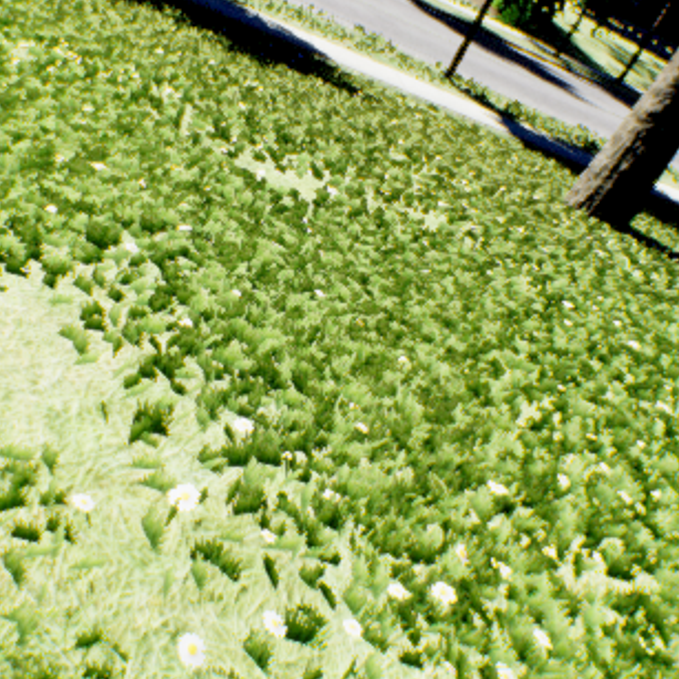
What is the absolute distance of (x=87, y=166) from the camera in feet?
11.9

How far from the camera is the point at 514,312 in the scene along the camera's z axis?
458 cm

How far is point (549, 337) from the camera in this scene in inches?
177

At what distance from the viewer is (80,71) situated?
5068mm

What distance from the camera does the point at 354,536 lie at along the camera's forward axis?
7.62ft

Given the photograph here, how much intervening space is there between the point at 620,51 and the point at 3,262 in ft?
121

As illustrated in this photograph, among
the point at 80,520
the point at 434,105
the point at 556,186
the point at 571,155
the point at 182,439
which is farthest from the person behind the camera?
the point at 571,155

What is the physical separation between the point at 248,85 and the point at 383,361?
5204 mm

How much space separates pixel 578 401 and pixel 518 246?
2721mm

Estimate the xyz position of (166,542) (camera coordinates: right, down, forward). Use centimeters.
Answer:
(-50, 57, 206)

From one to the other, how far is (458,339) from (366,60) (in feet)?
32.9

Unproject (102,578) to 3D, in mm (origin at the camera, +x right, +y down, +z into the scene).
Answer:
(-625, 616, 1882)

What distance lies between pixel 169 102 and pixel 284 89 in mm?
2992

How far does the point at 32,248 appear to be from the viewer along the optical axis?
9.37 ft

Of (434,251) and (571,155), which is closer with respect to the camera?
(434,251)

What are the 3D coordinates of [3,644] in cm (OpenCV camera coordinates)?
(-75, 67, 159)

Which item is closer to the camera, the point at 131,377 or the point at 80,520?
the point at 80,520

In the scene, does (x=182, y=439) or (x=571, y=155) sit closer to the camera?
(x=182, y=439)

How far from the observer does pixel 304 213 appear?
4.61 metres

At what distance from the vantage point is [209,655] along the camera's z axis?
1.86m

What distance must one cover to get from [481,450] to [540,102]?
53.0 feet

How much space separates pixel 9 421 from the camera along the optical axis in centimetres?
214

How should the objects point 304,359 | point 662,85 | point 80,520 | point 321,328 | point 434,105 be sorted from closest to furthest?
1. point 80,520
2. point 304,359
3. point 321,328
4. point 662,85
5. point 434,105
